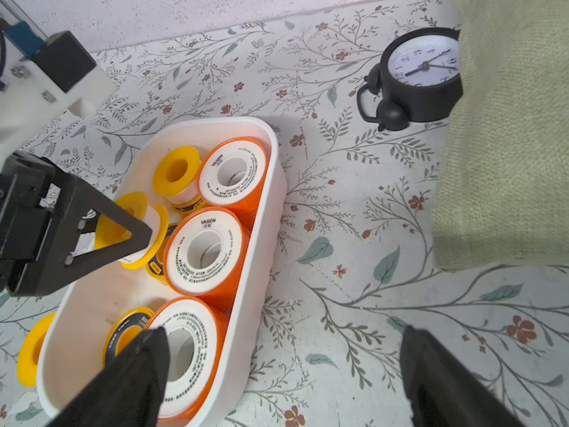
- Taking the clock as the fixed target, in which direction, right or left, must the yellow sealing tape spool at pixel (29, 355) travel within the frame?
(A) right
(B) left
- A
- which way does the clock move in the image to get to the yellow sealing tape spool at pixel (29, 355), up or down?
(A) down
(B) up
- A
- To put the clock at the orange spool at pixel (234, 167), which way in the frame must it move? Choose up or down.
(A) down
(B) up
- A
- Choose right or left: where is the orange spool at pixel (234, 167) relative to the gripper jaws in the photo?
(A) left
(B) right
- A
